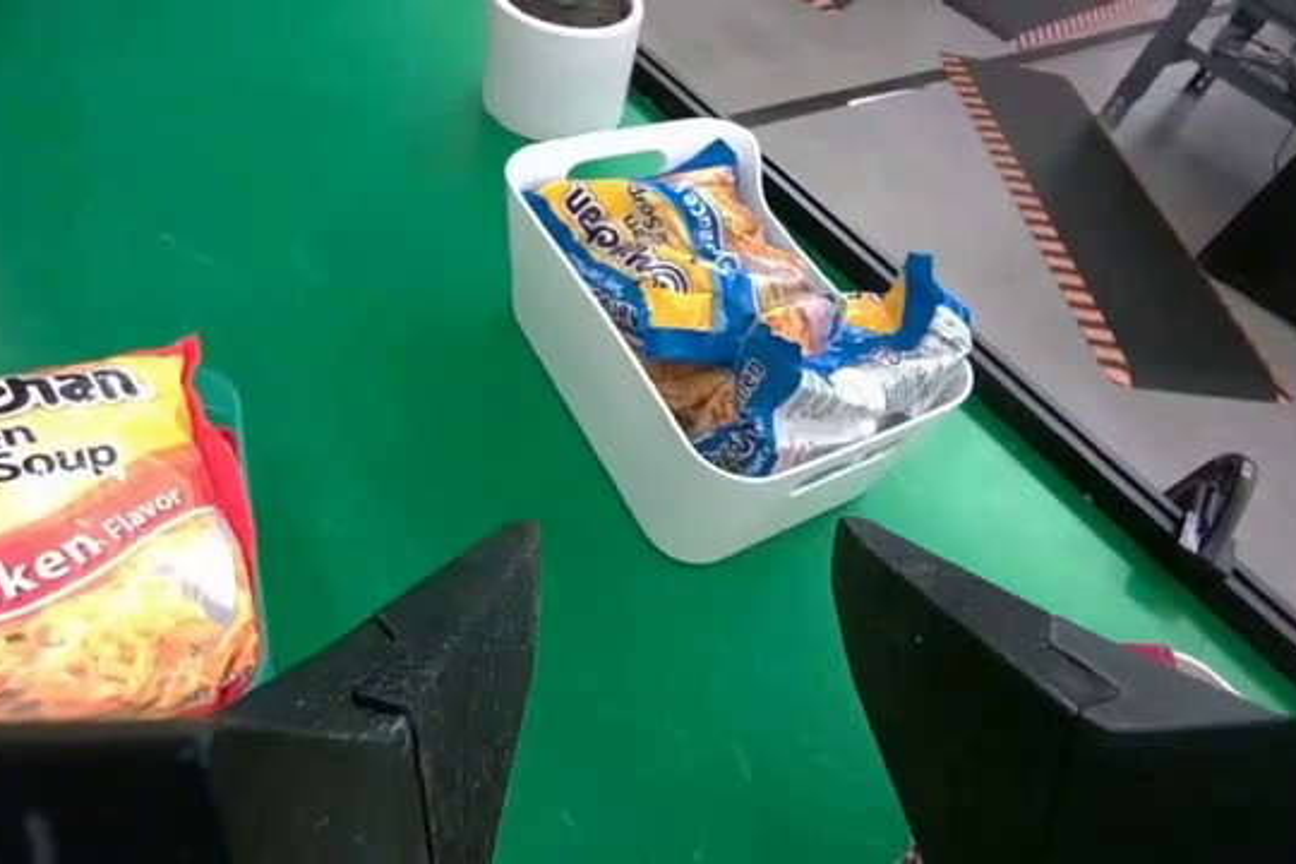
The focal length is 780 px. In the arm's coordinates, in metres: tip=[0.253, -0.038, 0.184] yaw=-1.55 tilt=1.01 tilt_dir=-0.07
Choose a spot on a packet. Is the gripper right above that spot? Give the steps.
Packet: at (63, 601)
Where the gripper would land: (579, 826)
Offset right in the picture ≈ -0.134 m
Offset up in the picture ≈ 0.027 m
Picture right, in the arm's axes = (cos(yaw), sin(yaw)) = (cos(-1.55), sin(-1.55)) = (0.021, -1.000)
Picture up, in the arm's axes = (-sin(yaw), cos(yaw)) = (1.000, 0.021)
Move = offset right × picture right + offset up × picture up = -0.134 × (0.021, -1.000) + 0.027 × (1.000, 0.021) = (0.024, 0.135) m
Target = tip + move = (0.253, -0.038) + (0.024, 0.135) = (0.277, 0.097) m
Length of the move = √(0.024² + 0.135²) = 0.137 m
Lined up (within 0.02 m)? 0.137 ≥ 0.02, so no
